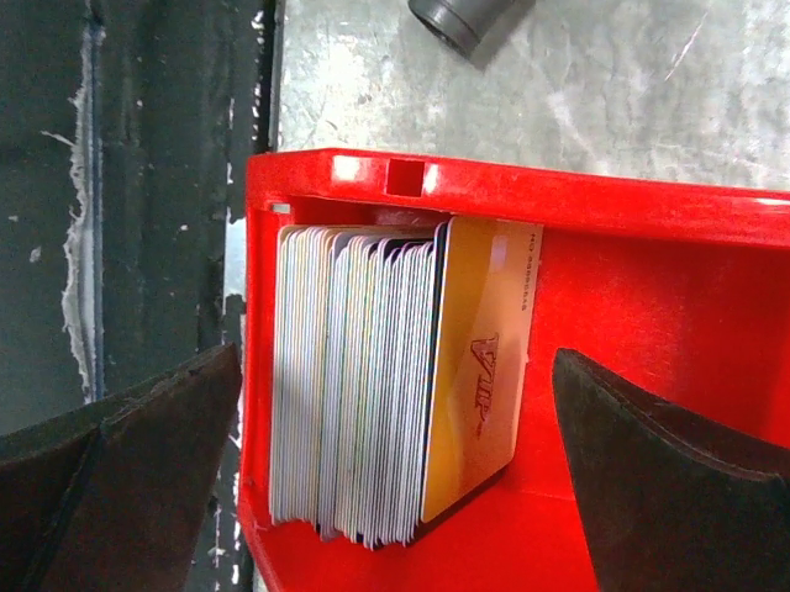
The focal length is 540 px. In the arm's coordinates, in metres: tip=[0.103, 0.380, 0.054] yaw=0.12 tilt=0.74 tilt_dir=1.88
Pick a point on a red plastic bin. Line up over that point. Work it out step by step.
Red plastic bin: at (743, 292)
Where the gripper would land: (392, 360)
Error right in the image ≈ 0.105 m
Error up in the image ≈ 0.016 m
Image right, in the arm's axes = (cos(yaw), sin(yaw)) = (cos(0.12), sin(0.12)) = (0.993, 0.120)
Image up, in the arm's axes = (-sin(yaw), cos(yaw)) = (-0.120, 0.993)
Move = error right * image right + error up * image up = 0.105 * (0.993, 0.120) + 0.016 * (-0.120, 0.993) = (0.102, 0.028) m
New position = tip + move = (0.103, 0.380) + (0.102, 0.028) = (0.205, 0.408) m
Length of the move = sqrt(0.102^2 + 0.028^2) = 0.106 m
Lined up before the move (within 0.02 m)? 0.106 >= 0.02, so no
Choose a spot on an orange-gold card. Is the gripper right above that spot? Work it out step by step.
Orange-gold card: at (493, 246)
Where the gripper would land: (392, 360)
Error right in the image ≈ 0.027 m
Error up in the image ≈ 0.032 m
Image right, in the arm's axes = (cos(yaw), sin(yaw)) = (cos(0.12), sin(0.12)) = (0.993, 0.120)
Image up, in the arm's axes = (-sin(yaw), cos(yaw)) = (-0.120, 0.993)
Move = error right * image right + error up * image up = 0.027 * (0.993, 0.120) + 0.032 * (-0.120, 0.993) = (0.023, 0.035) m
New position = tip + move = (0.103, 0.380) + (0.023, 0.035) = (0.126, 0.415) m
Length of the move = sqrt(0.023^2 + 0.035^2) = 0.042 m
Lined up (within 0.02 m)? 0.042 >= 0.02, so no
